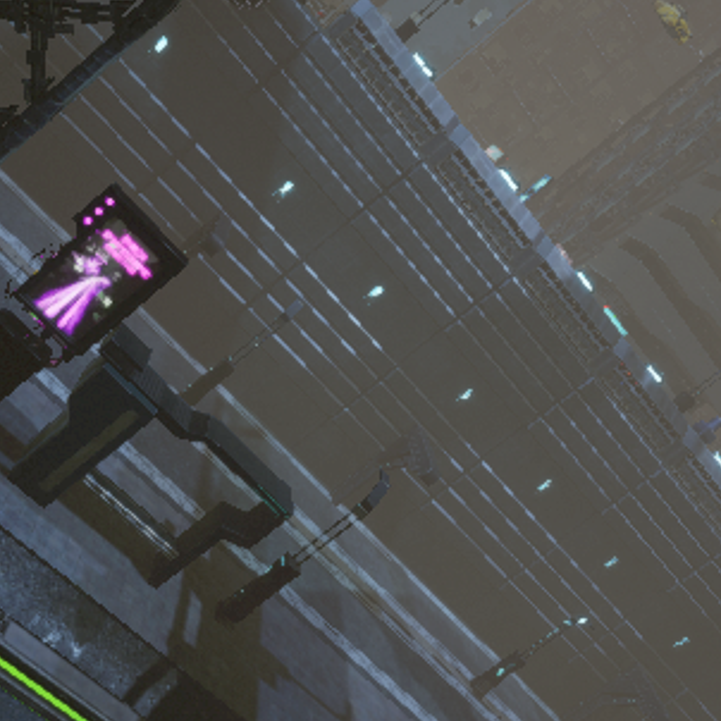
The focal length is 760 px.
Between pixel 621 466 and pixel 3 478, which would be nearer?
pixel 3 478

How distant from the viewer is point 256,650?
834 inches

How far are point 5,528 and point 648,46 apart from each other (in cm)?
6475

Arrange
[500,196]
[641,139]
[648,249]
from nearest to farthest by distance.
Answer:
[500,196] → [648,249] → [641,139]

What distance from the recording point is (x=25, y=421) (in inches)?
752

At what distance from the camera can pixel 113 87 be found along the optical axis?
87.3 ft

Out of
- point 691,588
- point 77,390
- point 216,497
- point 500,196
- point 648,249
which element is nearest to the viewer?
point 77,390

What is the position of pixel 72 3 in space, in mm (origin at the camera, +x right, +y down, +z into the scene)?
(-5241, -6551, 13527)

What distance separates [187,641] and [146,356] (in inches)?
274

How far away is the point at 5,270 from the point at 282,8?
42.0 feet

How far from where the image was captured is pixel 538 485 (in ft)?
115

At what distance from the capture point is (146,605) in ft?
60.8

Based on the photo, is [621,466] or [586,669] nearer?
[621,466]

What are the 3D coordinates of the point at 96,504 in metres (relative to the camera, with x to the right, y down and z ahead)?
(-6.49, 3.47, 19.39)

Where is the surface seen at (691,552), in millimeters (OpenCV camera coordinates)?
(15789, 8980, 37005)

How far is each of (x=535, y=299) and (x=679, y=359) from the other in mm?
19293

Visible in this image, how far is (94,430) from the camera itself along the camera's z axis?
17.0m

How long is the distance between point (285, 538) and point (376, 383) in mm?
7925

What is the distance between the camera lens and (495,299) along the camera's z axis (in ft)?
102

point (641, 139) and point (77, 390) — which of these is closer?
point (77, 390)

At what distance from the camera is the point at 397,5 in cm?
3914

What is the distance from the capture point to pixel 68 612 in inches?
667

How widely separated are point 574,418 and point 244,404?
46.8ft
